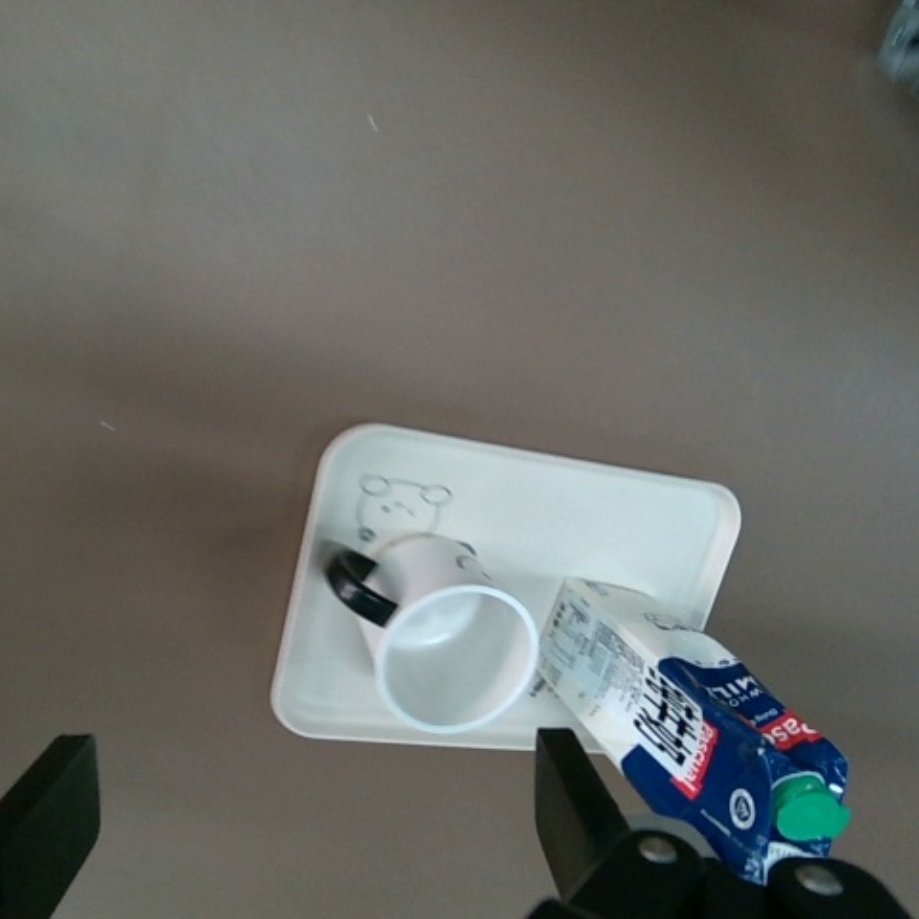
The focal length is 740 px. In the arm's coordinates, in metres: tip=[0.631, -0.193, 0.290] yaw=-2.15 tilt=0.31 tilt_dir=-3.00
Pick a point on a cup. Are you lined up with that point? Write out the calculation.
Cup: at (448, 636)
Spot straight below the gripper: (246, 423)
Gap right in the picture ≈ 0.126 m
Gap up in the picture ≈ -0.159 m
Picture right, in the arm's axes = (cos(yaw), sin(yaw)) = (cos(-2.15), sin(-2.15)) = (-0.547, -0.837)
Picture up, in the arm's axes = (-sin(yaw), cos(yaw)) = (0.837, -0.547)
Move = gap right · picture right + gap up · picture up = 0.126 · (-0.547, -0.837) + (-0.159) · (0.837, -0.547) = (-0.202, -0.018) m
New position = tip + move = (0.631, -0.193) + (-0.202, -0.018) = (0.429, -0.211) m
Distance to move = √((-0.202)² + (-0.018)²) = 0.203 m
Lined up (within 0.02 m)? 0.203 ≥ 0.02, so no
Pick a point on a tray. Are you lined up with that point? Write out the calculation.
Tray: at (542, 517)
Spot straight below the gripper: (246, 423)
Gap right in the picture ≈ 0.192 m
Gap up in the picture ≈ -0.079 m
Picture right, in the arm's axes = (cos(yaw), sin(yaw)) = (cos(-2.15), sin(-2.15)) = (-0.547, -0.837)
Picture up, in the arm's axes = (-sin(yaw), cos(yaw)) = (0.837, -0.547)
Move = gap right · picture right + gap up · picture up = 0.192 · (-0.547, -0.837) + (-0.079) · (0.837, -0.547) = (-0.171, -0.117) m
New position = tip + move = (0.631, -0.193) + (-0.171, -0.117) = (0.460, -0.310) m
Distance to move = √((-0.171)² + (-0.117)²) = 0.207 m
Lined up (within 0.02 m)? 0.207 ≥ 0.02, so no
